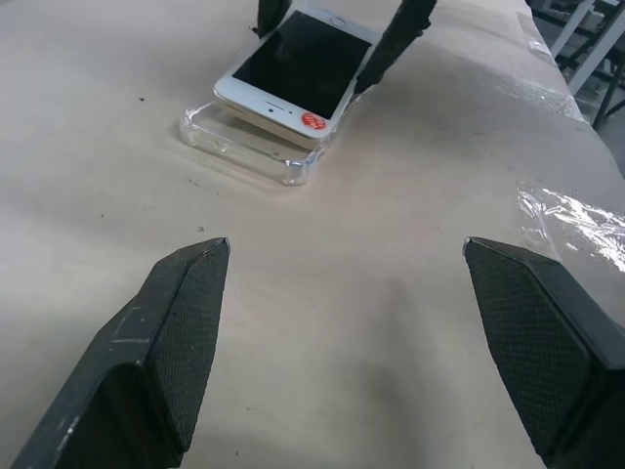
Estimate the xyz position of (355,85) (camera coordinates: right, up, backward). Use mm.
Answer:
(21, 73, -186)

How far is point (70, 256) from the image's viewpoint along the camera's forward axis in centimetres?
11.1

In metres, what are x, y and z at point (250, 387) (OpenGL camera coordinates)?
(-0.016, -0.039, -0.099)

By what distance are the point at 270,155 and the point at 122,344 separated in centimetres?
10.7

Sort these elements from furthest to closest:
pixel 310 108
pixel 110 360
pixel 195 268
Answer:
1. pixel 310 108
2. pixel 195 268
3. pixel 110 360

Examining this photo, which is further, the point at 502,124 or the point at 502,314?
the point at 502,124

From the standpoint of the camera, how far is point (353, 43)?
0.682ft

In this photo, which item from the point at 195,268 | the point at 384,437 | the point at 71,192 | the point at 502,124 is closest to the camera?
the point at 195,268

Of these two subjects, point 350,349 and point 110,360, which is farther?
point 350,349

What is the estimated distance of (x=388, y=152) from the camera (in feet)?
0.597

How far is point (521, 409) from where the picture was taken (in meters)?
0.075

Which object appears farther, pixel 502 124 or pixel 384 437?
pixel 502 124

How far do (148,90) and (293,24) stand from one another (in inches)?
3.39

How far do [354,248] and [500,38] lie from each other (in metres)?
0.294

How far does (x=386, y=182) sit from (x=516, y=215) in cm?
6.1

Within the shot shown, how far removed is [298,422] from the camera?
0.313ft

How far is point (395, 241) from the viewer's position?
5.67 inches

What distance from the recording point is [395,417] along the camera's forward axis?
0.101m

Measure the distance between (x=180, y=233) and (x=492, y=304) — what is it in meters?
0.094

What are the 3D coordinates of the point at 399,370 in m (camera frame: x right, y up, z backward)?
(0.025, -0.039, -0.109)

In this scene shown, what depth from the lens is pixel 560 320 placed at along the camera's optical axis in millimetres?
64

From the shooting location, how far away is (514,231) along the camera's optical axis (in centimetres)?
16.5

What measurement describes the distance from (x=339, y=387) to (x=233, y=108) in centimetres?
11.8
